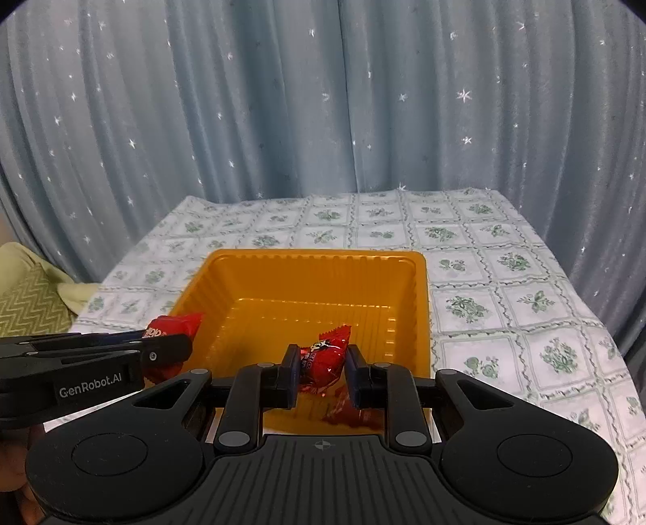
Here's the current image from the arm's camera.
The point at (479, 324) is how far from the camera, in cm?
31.7 centimetres from the camera.
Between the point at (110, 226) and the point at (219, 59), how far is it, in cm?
Estimated: 63.5 centimetres.
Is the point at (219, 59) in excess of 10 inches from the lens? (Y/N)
Y
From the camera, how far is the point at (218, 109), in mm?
Looks like 591 millimetres.
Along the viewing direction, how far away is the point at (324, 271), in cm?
It's 35.7 centimetres away.
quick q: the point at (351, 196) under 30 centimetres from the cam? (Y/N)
N
